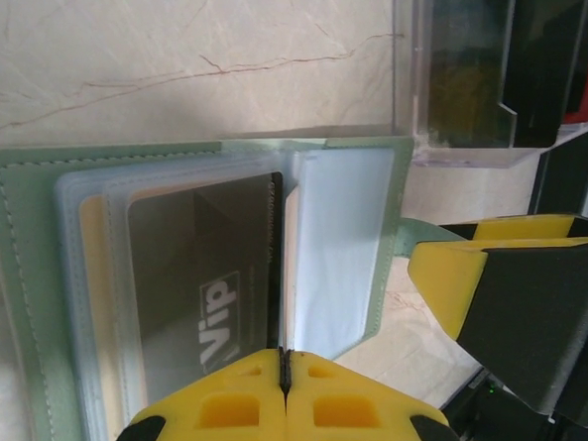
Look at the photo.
[request] Which sits in front relative to the camera, point 7,257 or point 267,107?
[reply] Point 7,257
[request] Report the depth value at point 581,121. Round it.
[reply] Around 19 centimeters
[request] How far does the camera sit from point 214,346? Round it.
[reply] Around 12 centimeters
[request] Is point 494,374 or is point 540,220 the farther one from the camera?
[reply] Point 540,220
[request] Range to point 511,148? Round it.
[reply] Around 18 centimeters
